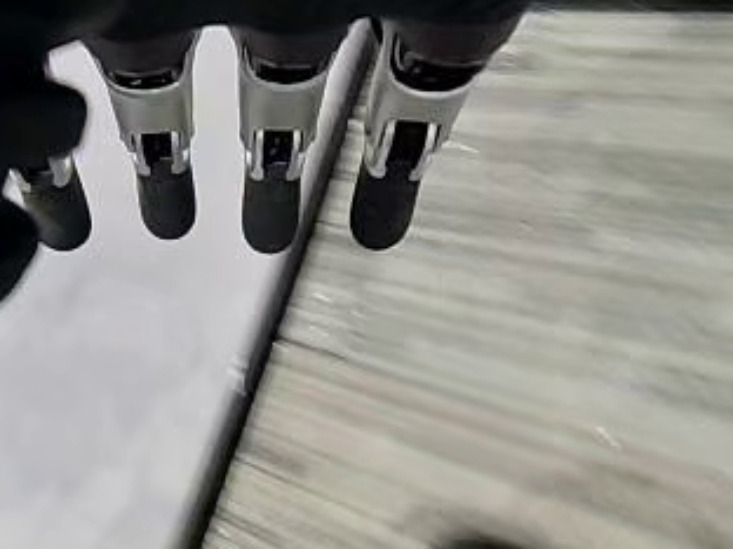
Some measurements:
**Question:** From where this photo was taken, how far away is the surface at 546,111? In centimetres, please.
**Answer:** Approximately 78 cm

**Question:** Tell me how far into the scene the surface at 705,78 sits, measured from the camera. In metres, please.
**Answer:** Approximately 0.75 m

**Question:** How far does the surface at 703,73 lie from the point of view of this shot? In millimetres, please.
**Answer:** Approximately 751 mm

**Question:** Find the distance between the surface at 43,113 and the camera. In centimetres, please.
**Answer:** Approximately 6 cm

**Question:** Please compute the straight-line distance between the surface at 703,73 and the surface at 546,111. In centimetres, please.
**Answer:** Approximately 13 cm

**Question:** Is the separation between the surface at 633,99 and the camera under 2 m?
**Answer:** Yes

